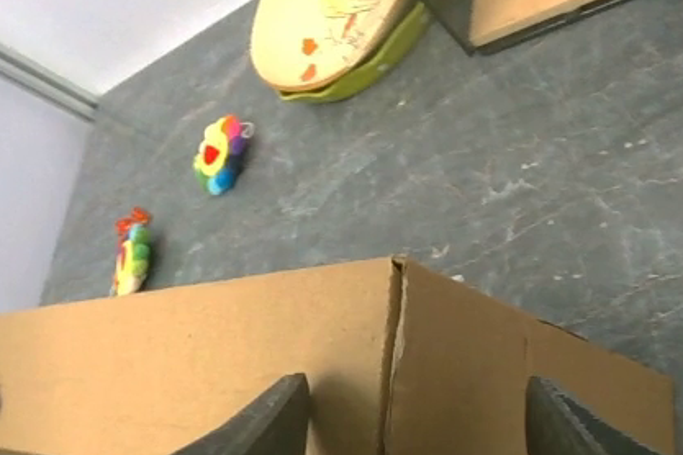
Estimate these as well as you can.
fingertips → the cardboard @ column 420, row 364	0.009 metres
